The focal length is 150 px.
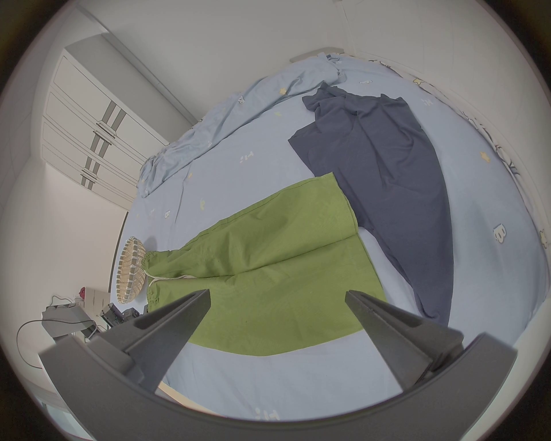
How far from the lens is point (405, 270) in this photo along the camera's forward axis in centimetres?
15.6

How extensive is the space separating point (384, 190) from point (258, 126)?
474mm

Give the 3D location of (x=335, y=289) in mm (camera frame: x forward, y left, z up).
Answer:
(197, -87, -100)

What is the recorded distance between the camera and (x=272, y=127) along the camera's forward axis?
448mm

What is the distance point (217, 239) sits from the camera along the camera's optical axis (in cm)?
25.4

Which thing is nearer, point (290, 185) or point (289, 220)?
point (289, 220)

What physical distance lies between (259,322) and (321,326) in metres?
0.100

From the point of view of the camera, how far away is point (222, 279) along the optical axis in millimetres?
250

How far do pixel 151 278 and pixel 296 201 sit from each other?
418mm

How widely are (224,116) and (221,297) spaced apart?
693 millimetres

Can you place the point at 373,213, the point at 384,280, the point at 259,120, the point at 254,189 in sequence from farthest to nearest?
the point at 259,120 → the point at 254,189 → the point at 373,213 → the point at 384,280

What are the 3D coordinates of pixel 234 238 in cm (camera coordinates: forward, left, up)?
(25.4, 7.0, -3.1)

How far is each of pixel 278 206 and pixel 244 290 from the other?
0.162m

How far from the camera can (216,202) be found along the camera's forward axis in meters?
0.406

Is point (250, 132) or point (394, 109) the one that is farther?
point (250, 132)

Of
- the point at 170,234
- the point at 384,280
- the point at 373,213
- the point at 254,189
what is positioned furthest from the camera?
the point at 170,234

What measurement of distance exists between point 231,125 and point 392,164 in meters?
0.595

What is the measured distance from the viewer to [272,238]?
0.252 m

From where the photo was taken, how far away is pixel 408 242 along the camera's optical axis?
168mm

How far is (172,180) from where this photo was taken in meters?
0.653

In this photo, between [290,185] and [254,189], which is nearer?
[290,185]

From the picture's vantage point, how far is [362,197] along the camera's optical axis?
22.7cm

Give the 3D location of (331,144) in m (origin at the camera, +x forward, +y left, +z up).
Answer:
(0.302, -0.128, 0.172)
